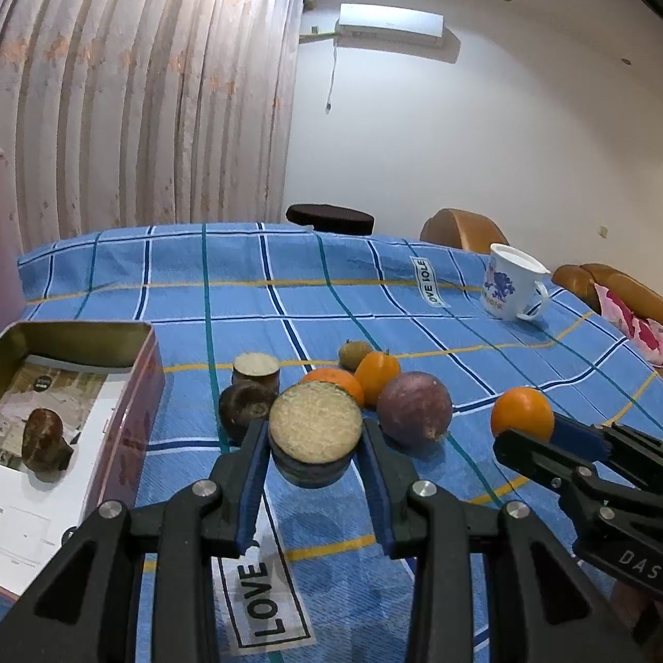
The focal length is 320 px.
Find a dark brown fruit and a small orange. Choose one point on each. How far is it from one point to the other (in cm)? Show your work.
Dark brown fruit: pixel (245, 401), depth: about 18.8 cm
Small orange: pixel (522, 408), depth: about 12.6 cm
Offset across the image: about 14.0 cm
Depth offset = 18.8 - 12.6 = 6.2 cm
Distance = sqrt(offset across the image^2 + depth offset^2) = sqrt(14.0^2 + 6.2^2) = 15.3 cm
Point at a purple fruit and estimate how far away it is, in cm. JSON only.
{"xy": [412, 405], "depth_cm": 18.2}
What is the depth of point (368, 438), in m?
0.105
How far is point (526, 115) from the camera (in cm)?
159.8
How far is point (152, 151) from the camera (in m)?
1.056
